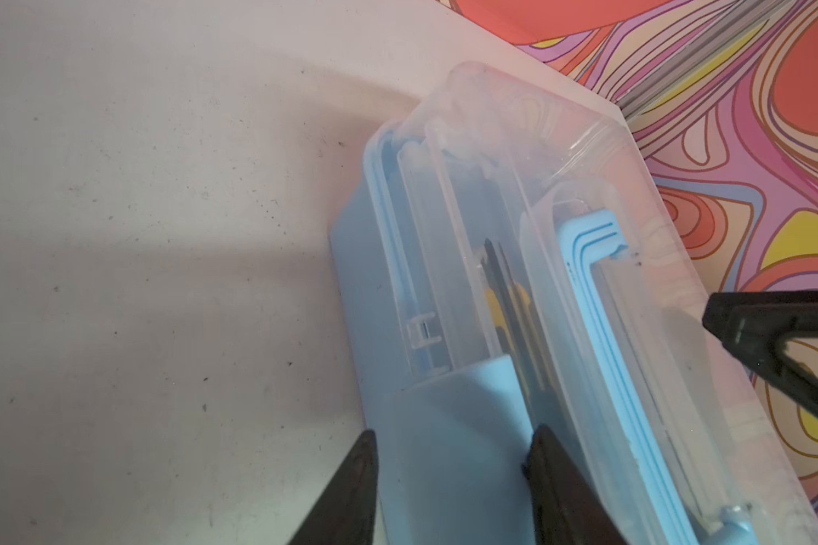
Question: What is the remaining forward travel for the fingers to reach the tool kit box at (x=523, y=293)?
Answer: 0.046 meters

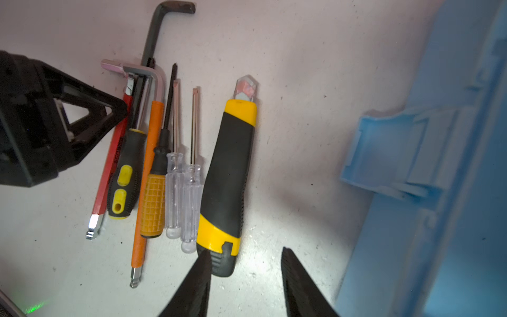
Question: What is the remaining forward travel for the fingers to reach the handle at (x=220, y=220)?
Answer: 0.049 meters

